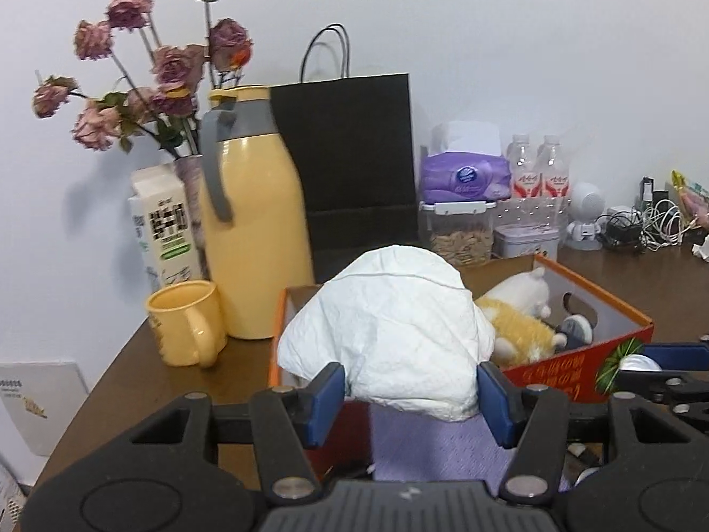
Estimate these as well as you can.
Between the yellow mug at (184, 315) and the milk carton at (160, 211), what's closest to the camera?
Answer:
yellow mug
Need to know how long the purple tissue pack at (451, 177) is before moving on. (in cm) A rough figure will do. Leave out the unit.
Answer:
14
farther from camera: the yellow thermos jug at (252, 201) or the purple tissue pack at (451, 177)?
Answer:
purple tissue pack
